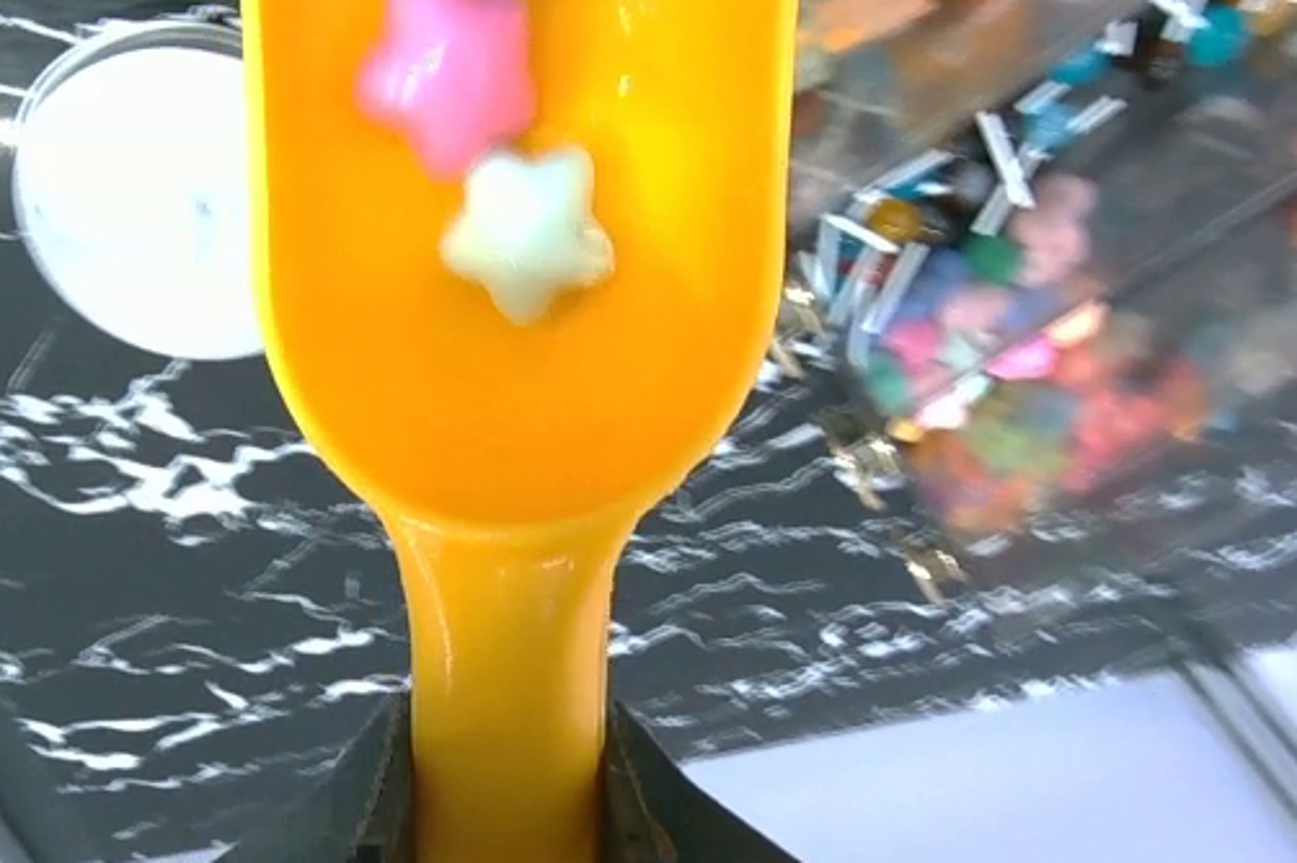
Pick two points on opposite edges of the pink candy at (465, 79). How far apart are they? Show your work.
True size ≈ 1.5 cm
Endpoints: (378, 50), (534, 103)
Apparent size = √((534 − 378)² + (103 − 50)²) = 165 px
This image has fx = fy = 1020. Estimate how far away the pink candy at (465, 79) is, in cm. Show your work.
Distance from the camera = focal length × true size ÷ apparent size = 1020 × 1.5 ÷ 165 = 9.3 cm
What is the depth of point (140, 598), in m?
0.366
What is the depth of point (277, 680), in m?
0.419
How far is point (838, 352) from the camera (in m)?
0.313
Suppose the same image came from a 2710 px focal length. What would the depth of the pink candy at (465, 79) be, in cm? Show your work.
Distance from the camera = focal length × true size ÷ apparent size = 2710 × 1.5 ÷ 165 = 24.6 cm
